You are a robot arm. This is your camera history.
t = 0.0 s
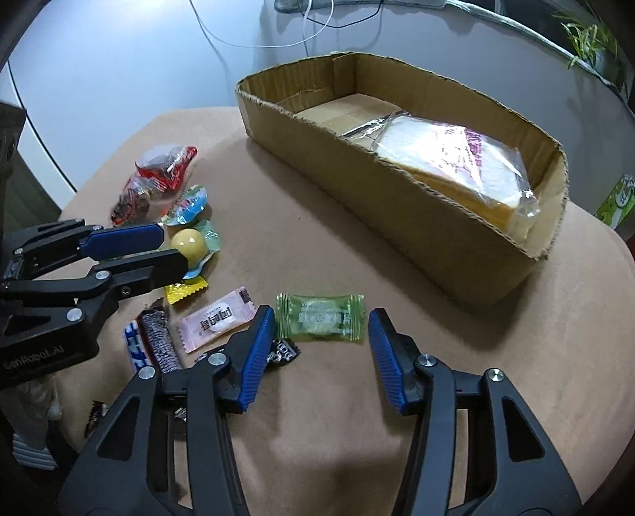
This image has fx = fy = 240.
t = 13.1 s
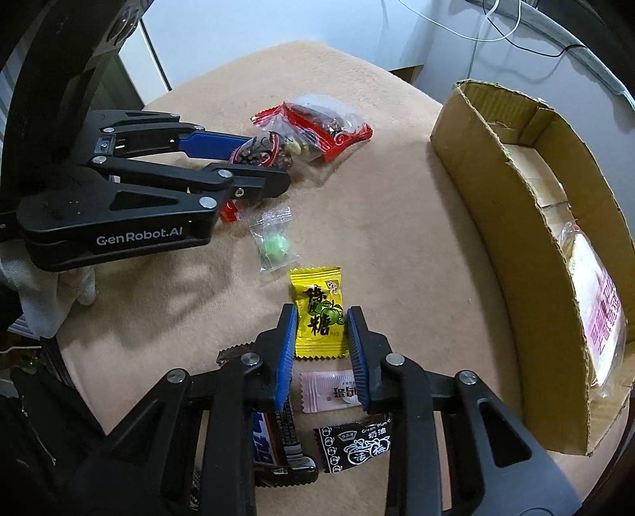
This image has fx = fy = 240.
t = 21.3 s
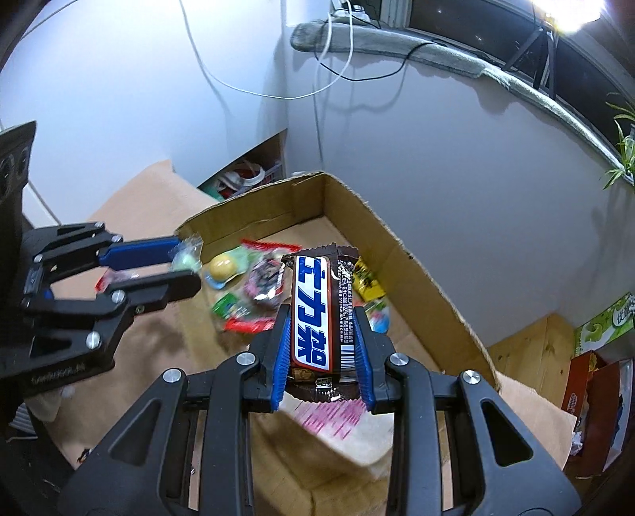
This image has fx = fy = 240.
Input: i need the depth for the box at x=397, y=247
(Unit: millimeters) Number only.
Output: 190
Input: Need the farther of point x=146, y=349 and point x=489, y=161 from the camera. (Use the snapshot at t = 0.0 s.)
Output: point x=489, y=161
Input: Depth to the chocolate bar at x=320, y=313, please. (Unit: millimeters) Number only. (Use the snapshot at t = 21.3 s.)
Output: 104
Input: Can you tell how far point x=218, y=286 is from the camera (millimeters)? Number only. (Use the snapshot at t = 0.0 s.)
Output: 141
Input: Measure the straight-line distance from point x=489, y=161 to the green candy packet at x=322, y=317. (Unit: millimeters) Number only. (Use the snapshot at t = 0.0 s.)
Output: 145
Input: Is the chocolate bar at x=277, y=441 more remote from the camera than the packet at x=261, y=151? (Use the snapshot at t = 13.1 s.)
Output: no
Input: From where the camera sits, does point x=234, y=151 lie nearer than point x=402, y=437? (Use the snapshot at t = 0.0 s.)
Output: no
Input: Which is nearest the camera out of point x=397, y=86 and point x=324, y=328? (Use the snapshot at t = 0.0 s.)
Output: point x=324, y=328
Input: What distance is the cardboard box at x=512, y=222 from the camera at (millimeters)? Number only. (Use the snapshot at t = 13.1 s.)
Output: 100
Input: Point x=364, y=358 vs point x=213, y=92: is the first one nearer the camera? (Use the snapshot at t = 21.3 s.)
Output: yes
